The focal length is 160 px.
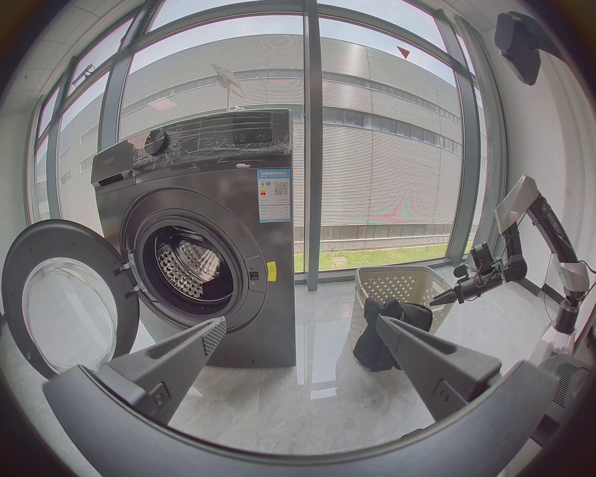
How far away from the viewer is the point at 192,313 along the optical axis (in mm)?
420

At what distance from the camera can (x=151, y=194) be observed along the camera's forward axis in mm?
287

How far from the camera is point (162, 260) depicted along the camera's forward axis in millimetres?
440

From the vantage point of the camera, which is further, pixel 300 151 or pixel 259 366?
pixel 300 151

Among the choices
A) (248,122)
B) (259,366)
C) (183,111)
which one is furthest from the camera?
(183,111)

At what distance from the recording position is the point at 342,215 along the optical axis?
1039 mm

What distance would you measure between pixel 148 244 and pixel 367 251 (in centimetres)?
125.4

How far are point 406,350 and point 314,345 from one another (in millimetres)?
732

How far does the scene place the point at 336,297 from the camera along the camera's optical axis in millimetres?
978

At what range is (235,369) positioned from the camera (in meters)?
0.521

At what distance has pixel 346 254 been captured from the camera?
3.794ft

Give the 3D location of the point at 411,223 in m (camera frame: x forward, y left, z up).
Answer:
(1.125, -0.906, 0.115)

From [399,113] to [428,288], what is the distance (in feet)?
3.622

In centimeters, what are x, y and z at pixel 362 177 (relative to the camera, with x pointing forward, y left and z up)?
(95.7, -41.7, 39.0)

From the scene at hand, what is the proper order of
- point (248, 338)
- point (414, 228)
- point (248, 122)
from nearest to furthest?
1. point (248, 122)
2. point (248, 338)
3. point (414, 228)

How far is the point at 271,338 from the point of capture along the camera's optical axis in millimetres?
462

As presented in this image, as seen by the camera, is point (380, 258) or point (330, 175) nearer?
point (330, 175)

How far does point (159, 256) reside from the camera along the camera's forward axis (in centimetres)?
42.8

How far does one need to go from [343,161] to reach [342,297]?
849 millimetres

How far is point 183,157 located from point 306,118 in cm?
73.2

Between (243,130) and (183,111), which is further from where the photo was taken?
(183,111)

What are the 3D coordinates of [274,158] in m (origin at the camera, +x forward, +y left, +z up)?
(0.294, 0.045, 0.156)

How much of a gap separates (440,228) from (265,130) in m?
1.654
